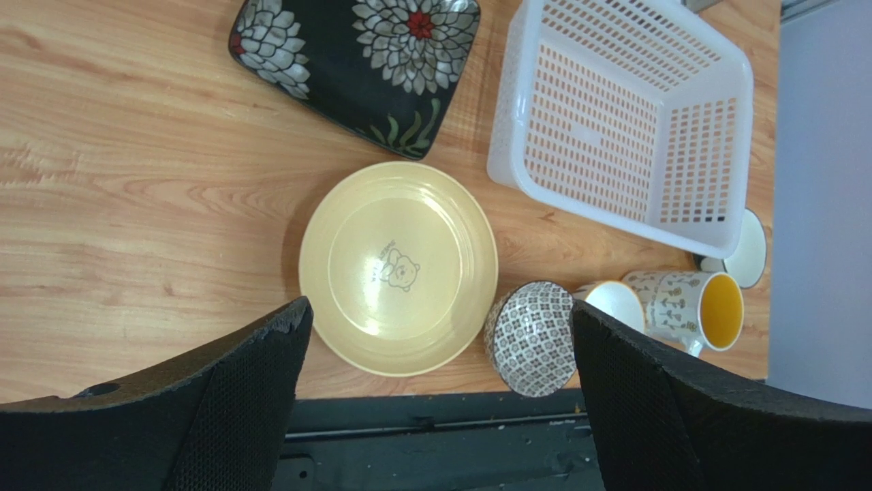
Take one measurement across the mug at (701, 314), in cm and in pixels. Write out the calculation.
Actual size ≈ 11.1 cm
Opposite edges: (646, 314), (743, 314)
Apparent size = 743 − 646 = 97 px
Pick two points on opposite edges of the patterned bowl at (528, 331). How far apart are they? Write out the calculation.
Actual size ≈ 10.8 cm
Opposite edges: (527, 283), (532, 396)
Apparent size = √((532 − 527)² + (396 − 283)²) = 113 px
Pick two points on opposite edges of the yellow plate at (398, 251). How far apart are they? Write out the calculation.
Actual size ≈ 20.8 cm
Opposite edges: (365, 168), (434, 368)
Apparent size = √((434 − 365)² + (368 − 168)²) = 212 px
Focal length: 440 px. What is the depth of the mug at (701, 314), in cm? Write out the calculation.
Depth = focal length × actual size / apparent size = 440 × 11.1 / 97 = 50.4 cm
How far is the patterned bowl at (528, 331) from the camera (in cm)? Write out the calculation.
Depth = focal length × actual size / apparent size = 440 × 10.8 / 113 = 42.1 cm
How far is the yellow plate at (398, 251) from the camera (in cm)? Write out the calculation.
Depth = focal length × actual size / apparent size = 440 × 20.8 / 212 = 43.2 cm
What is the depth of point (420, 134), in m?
0.426
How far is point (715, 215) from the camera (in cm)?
55.9
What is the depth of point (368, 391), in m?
0.420
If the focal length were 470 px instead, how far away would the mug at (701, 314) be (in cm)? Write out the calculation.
Depth = focal length × actual size / apparent size = 470 × 11.1 / 97 = 53.8 cm
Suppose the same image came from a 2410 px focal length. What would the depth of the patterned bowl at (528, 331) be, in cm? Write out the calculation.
Depth = focal length × actual size / apparent size = 2410 × 10.8 / 113 = 230.3 cm
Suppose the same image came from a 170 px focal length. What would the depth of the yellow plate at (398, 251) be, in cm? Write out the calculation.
Depth = focal length × actual size / apparent size = 170 × 20.8 / 212 = 16.7 cm
